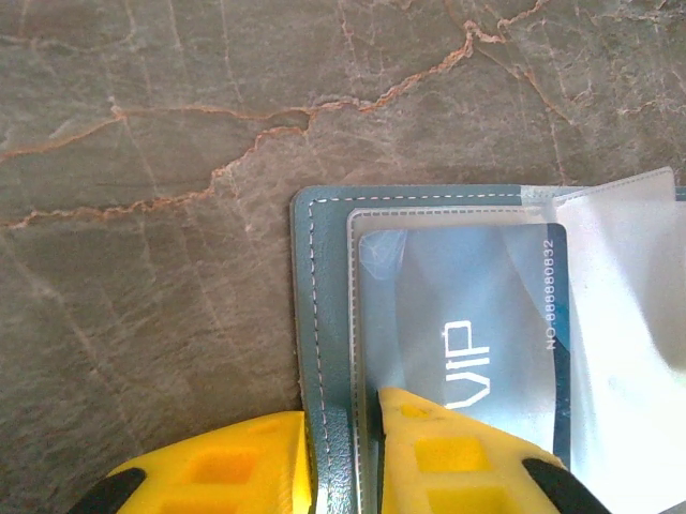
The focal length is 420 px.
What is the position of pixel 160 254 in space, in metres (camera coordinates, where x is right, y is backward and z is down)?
(-0.033, -0.079, -0.001)

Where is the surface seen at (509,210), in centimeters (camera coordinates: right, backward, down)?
(4.3, -10.5, -1.2)

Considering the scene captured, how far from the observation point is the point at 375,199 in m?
0.095

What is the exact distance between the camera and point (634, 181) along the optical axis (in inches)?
5.12

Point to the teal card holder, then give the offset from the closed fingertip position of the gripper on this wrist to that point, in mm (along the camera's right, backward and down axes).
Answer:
[321, 320], offset (-5, 3, -21)

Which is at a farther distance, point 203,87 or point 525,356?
point 525,356

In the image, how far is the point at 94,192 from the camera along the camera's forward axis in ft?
0.242

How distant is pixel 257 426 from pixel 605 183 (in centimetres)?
12.9

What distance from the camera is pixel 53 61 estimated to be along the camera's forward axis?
0.233 ft

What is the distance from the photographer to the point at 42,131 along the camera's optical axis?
7.0 cm

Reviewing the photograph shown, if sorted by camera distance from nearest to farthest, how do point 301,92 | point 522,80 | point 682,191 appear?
point 301,92
point 522,80
point 682,191

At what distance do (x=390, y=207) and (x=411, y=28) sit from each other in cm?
4.6

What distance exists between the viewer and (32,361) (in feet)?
0.231

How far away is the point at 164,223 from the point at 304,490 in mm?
59

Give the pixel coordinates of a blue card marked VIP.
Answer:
(472, 332)

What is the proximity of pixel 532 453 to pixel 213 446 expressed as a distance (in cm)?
5.2

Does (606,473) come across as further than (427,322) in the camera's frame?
Yes

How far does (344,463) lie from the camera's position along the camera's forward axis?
92 millimetres

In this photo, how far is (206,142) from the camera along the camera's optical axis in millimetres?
82
